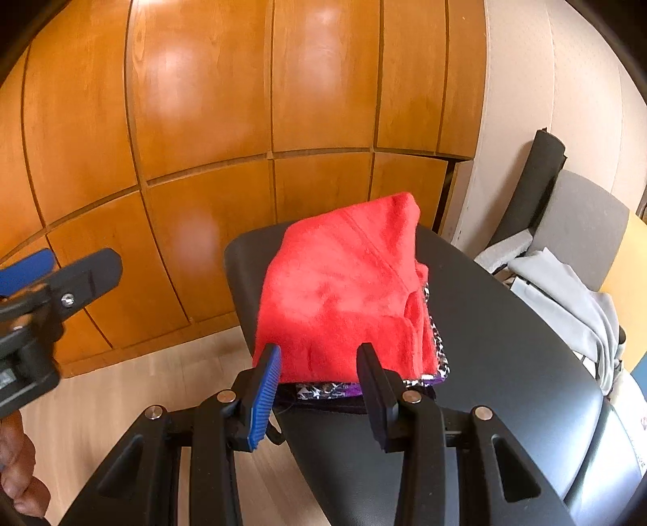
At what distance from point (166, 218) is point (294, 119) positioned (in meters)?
0.441

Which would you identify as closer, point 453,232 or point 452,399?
point 452,399

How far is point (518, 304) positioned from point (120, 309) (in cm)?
114.5

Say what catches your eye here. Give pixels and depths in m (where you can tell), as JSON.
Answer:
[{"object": "table", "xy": [506, 344], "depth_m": 0.348}, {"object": "grey chair", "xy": [582, 227]}, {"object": "folded purple patterned garment", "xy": [332, 391], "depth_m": 0.260}]

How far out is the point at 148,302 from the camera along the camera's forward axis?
0.700 meters

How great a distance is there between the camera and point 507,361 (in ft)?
1.050

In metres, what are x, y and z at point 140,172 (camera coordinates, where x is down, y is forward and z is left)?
(-0.274, 0.464, 0.442)

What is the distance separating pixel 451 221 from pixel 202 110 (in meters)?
1.217

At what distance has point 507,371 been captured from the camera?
1.002 ft

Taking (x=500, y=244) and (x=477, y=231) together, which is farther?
(x=477, y=231)

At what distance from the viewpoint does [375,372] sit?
0.101 meters

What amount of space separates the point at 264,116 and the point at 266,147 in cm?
9.0

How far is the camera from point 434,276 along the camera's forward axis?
483 mm

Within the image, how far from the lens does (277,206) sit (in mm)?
727

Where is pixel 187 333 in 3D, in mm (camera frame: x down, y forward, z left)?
(200, 870, 509)

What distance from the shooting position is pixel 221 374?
0.861 metres

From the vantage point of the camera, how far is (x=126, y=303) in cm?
65.5

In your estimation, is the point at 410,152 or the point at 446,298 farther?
the point at 410,152
